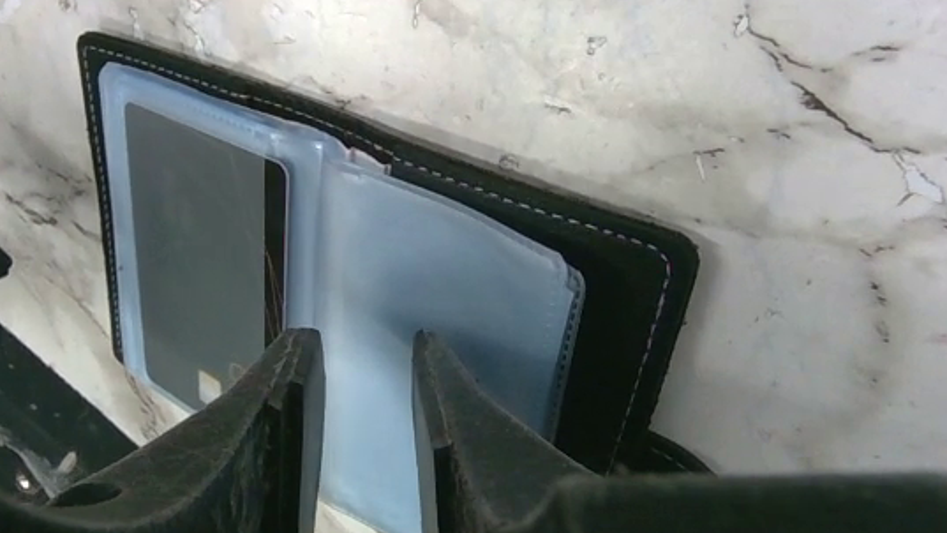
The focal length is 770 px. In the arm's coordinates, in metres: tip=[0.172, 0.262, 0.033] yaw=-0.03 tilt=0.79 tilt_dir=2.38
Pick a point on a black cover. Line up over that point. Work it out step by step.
Black cover: pixel (633, 258)
Spot straight below the gripper: (425, 309)
Gap right in the image ≈ 0.045 m
Gap up in the image ≈ 0.024 m
Image right, in the arm's axes = (cos(yaw), sin(yaw)) = (cos(-0.03), sin(-0.03)) = (1.000, -0.030)
Image up, in the arm's axes = (-sin(yaw), cos(yaw)) = (0.030, 1.000)
Move = gap right × image right + gap up × image up = 0.045 × (1.000, -0.030) + 0.024 × (0.030, 1.000) = (0.046, 0.023) m
New position = tip + move = (0.172, 0.262) + (0.046, 0.023) = (0.218, 0.285) m
Length of the move = √(0.046² + 0.023²) = 0.051 m
Already lined up (within 0.02 m)? 0.051 ≥ 0.02, so no
